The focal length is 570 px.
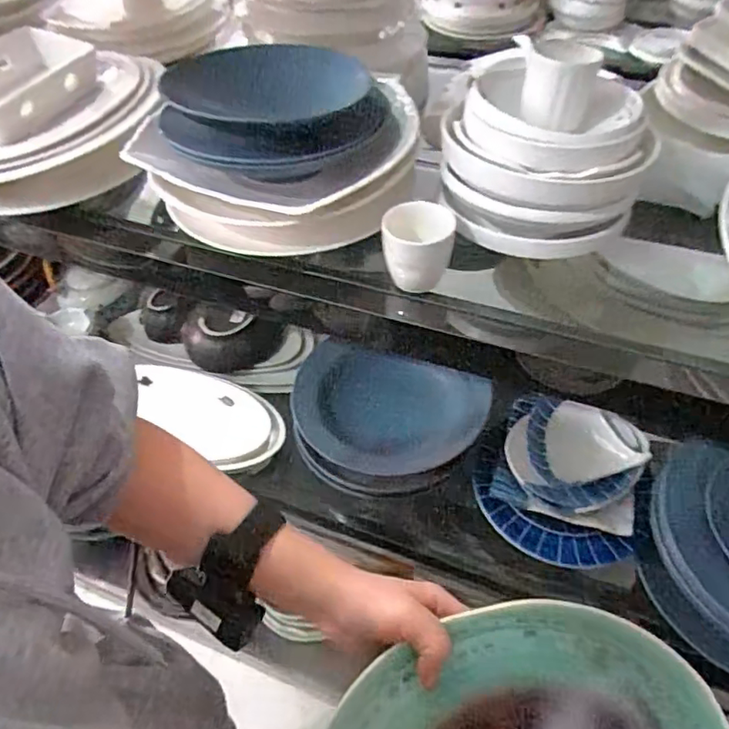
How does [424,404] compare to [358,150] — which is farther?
[424,404]

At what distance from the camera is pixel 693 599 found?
62.8cm

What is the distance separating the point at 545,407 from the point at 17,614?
0.655 meters

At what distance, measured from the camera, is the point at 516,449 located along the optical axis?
0.740 meters

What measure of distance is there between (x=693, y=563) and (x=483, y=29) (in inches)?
69.32

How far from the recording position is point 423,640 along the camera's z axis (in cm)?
34.4

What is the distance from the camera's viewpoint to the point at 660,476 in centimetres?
68.3

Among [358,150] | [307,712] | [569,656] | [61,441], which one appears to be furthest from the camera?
[307,712]

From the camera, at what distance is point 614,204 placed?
531 millimetres

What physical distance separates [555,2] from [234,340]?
67.74 inches

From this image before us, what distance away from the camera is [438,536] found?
0.755m

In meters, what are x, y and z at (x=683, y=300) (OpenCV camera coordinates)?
(0.506, -0.102, 0.907)

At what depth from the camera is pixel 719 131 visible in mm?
638

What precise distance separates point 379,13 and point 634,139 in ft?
1.282

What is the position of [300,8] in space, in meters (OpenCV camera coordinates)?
(-0.083, -0.461, 0.740)

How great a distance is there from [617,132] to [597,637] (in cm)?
40.9

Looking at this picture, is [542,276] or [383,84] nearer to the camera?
[383,84]

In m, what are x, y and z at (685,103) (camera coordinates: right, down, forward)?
(0.370, -0.301, 0.660)

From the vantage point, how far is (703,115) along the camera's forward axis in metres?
0.642

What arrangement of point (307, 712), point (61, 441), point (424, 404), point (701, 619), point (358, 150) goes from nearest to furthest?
1. point (61, 441)
2. point (358, 150)
3. point (701, 619)
4. point (424, 404)
5. point (307, 712)

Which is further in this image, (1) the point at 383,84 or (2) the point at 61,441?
(1) the point at 383,84

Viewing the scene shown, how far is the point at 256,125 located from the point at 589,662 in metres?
0.496

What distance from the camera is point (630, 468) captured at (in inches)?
26.99
